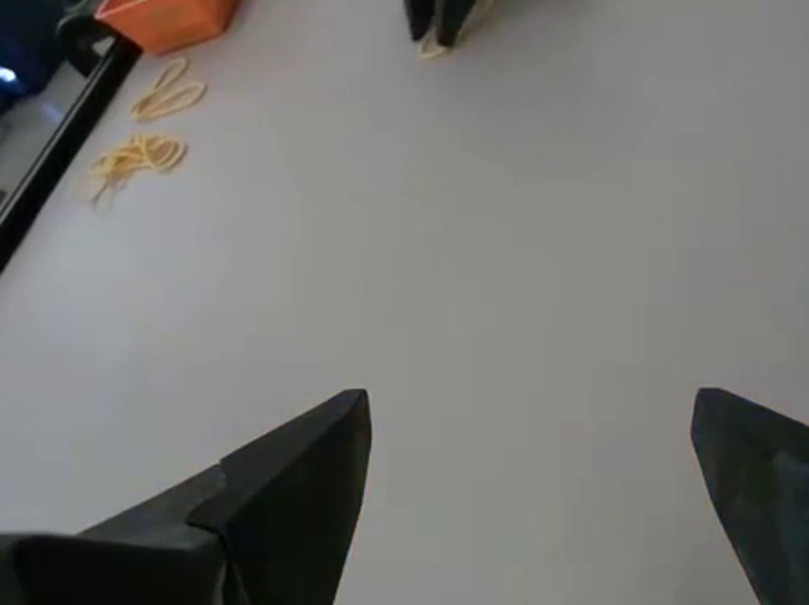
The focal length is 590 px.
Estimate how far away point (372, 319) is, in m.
0.32
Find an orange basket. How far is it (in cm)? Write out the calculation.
Location: (177, 17)
Endpoints: (101, 20), (229, 20)
Size in pixels = 229 - 101 = 128 px
Real size ≈ 11.7 cm
Distance = focal length · real size / size in pixels = 590 · 11.7 / 128 = 53.9 cm
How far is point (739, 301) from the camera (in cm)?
25.7
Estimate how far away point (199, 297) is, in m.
0.38
